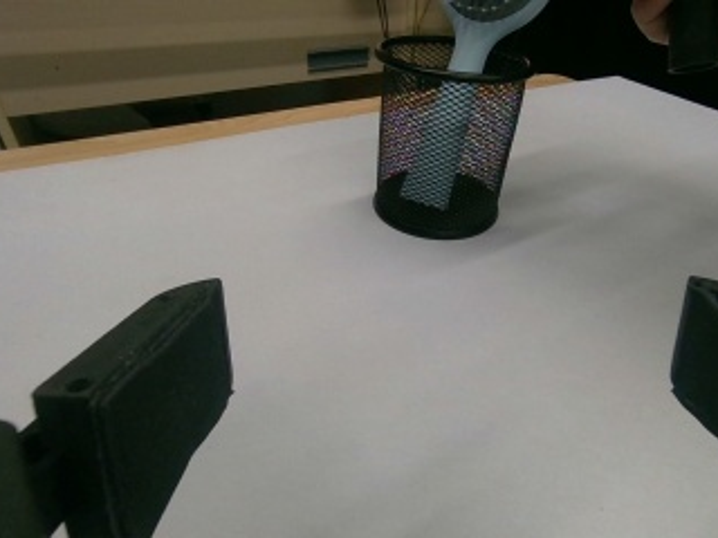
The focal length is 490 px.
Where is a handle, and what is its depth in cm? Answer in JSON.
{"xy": [705, 48], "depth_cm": 24.5}
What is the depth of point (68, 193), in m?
0.32
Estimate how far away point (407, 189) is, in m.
0.29
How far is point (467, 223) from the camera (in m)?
0.30
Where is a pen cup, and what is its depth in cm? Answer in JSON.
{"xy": [447, 108], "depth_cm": 25.4}
